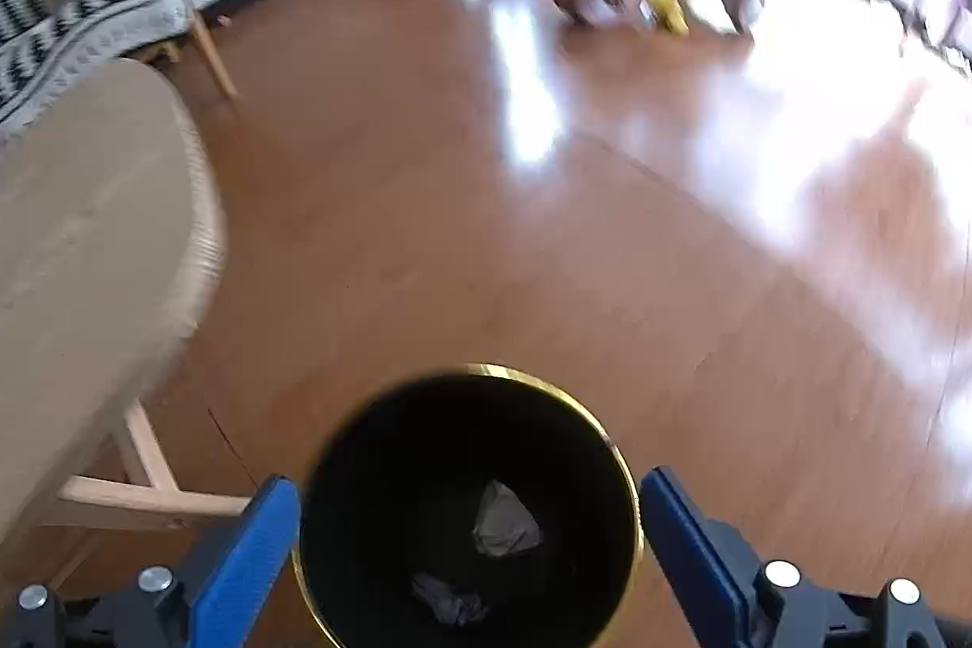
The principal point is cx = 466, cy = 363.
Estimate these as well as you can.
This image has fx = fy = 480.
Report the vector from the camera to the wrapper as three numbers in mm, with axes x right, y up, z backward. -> (-23, -270, -468)
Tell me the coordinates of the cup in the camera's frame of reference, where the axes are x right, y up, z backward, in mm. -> (37, -186, -502)
